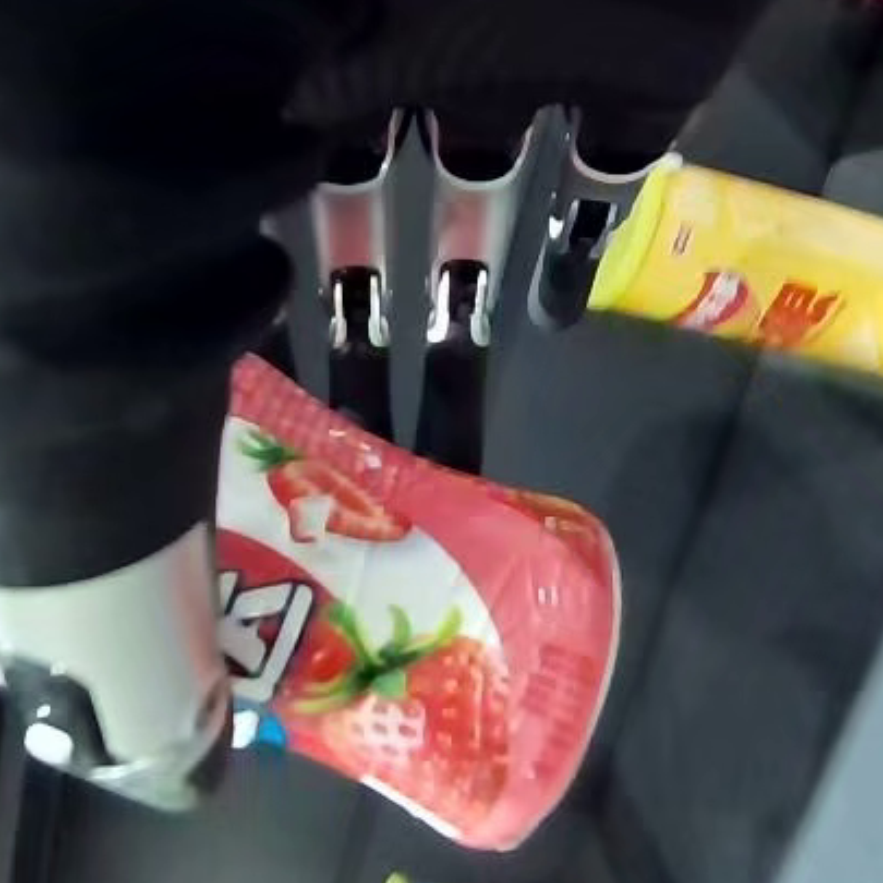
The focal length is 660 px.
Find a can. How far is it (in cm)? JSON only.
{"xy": [735, 258], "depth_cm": 26.3}
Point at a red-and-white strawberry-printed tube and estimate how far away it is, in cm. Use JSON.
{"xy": [502, 596], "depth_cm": 10.2}
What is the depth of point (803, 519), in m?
0.383
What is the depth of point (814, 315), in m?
0.268
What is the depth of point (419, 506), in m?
0.106
